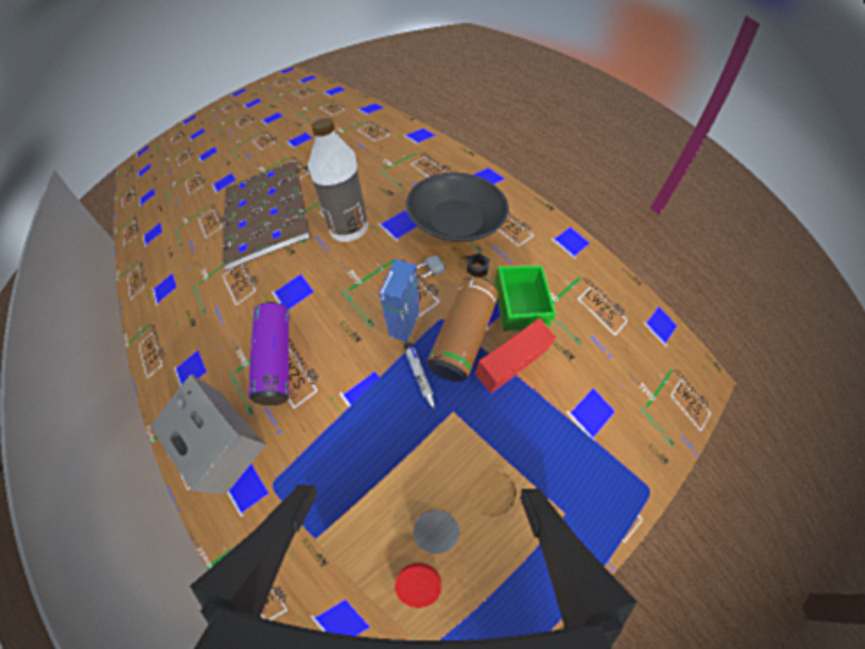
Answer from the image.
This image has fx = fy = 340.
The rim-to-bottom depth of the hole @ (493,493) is 0.3 inches.
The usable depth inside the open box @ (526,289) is 1.4 inches.
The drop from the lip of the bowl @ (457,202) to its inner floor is 1.3 inches.
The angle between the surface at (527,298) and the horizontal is 1 deg.
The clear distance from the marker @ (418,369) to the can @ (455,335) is 0.4 inches.
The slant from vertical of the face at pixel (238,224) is 90 deg.
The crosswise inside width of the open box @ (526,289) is 2.3 inches.
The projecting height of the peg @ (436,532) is 1.0 inches.
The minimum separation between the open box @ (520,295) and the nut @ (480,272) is 0.6 inches.
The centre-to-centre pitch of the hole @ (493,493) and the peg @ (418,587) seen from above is 4.8 inches.
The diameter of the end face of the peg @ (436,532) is 1.7 inches.
